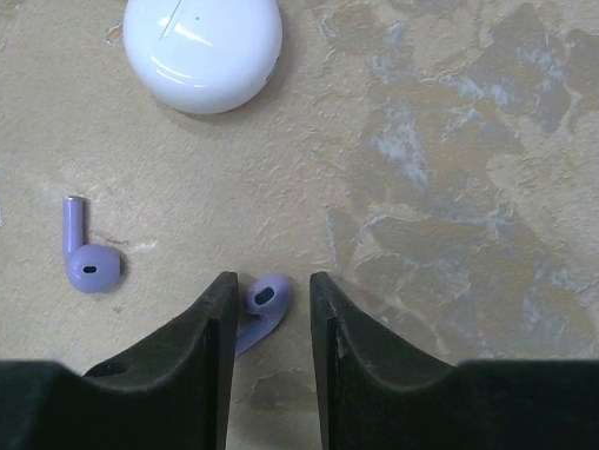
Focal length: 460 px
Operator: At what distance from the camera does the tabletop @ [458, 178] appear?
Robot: About 6.2 inches
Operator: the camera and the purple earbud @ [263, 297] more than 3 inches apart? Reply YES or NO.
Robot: YES
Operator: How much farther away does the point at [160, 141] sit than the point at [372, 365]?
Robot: About 3.1 inches
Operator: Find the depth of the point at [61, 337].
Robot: About 5.9 inches
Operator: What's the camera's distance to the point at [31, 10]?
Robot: About 6.1 inches
